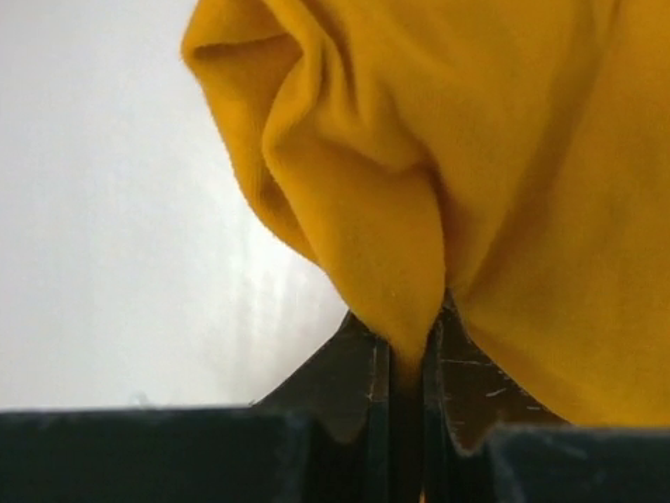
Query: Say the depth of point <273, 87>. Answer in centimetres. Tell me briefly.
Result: Point <273, 87> is at a depth of 12.7 centimetres.
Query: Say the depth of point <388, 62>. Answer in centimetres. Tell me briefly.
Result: Point <388, 62> is at a depth of 11.4 centimetres.
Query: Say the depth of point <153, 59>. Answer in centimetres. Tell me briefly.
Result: Point <153, 59> is at a depth of 17.3 centimetres.
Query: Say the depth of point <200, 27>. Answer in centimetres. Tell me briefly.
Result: Point <200, 27> is at a depth of 12.2 centimetres.
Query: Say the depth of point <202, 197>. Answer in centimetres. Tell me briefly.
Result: Point <202, 197> is at a depth of 18.0 centimetres.
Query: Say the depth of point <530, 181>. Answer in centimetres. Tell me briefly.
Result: Point <530, 181> is at a depth of 13.2 centimetres.
